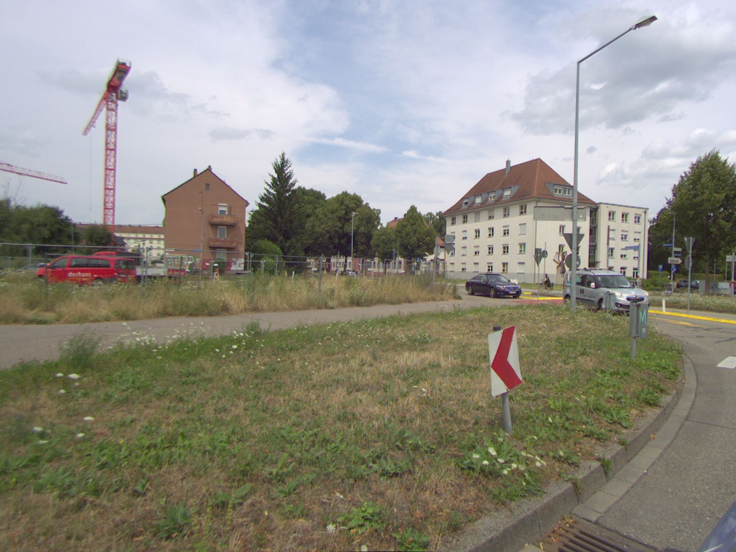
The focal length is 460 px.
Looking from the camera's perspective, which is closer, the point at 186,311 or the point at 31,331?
the point at 31,331

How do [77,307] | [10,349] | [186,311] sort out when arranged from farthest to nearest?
[186,311]
[77,307]
[10,349]

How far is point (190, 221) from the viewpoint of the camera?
2240 inches

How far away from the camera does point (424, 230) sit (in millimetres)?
67726

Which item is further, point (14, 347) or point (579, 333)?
point (579, 333)

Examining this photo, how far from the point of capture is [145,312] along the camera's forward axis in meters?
12.8

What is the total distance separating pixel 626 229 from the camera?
68.6 metres

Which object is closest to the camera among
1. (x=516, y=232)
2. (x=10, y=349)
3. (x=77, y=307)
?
(x=10, y=349)

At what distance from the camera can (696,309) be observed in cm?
2034

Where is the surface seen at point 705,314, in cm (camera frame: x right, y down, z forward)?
(1343, 147, 1759)

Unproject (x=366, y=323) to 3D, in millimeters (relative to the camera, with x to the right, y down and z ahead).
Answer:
(-23, 1184, 11875)

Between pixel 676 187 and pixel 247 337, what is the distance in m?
43.0

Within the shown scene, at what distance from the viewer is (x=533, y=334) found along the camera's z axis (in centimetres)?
981

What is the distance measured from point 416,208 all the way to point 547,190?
19138 millimetres

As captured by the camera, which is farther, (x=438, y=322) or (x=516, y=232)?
(x=516, y=232)

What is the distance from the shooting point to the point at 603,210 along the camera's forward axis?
2627 inches

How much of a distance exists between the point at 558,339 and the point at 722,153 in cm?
4021

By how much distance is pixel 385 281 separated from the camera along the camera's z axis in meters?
21.9

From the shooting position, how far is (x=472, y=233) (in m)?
76.4

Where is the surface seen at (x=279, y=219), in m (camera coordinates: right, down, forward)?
(-12.92, -7.98, 67.85)

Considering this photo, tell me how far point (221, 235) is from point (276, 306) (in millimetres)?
50374

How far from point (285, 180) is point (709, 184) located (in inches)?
2154

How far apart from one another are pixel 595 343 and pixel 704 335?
5219 mm
